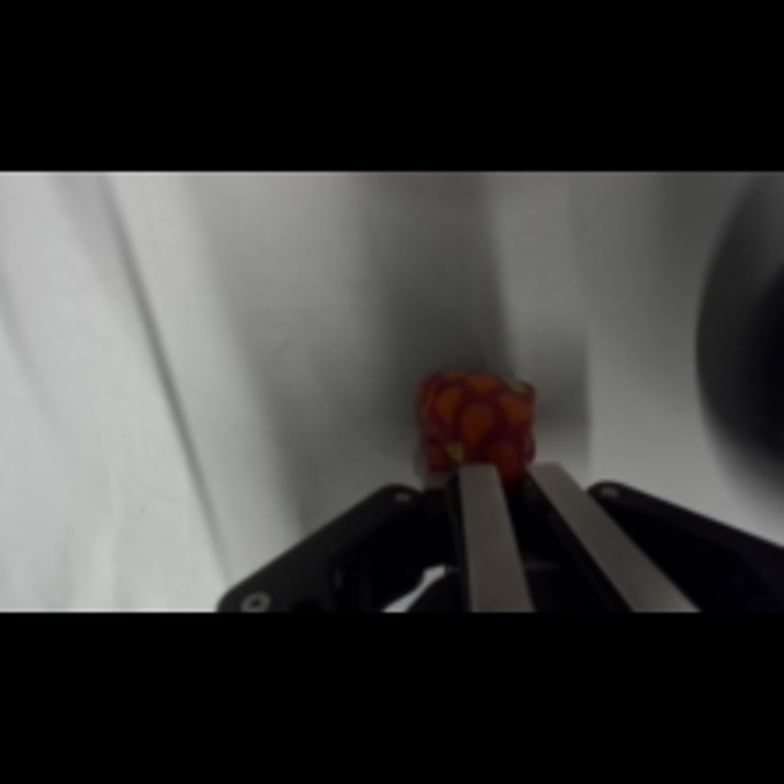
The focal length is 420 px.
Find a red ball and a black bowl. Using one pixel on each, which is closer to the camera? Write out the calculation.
Red ball: at (474, 418), depth ≈ 13.4 cm
Black bowl: at (754, 334), depth ≈ 17.5 cm
Comparison: 13.4 < 17.5
Closer to the camera: red ball
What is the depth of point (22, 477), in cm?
18.6
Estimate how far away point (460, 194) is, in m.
0.160
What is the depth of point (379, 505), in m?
0.106
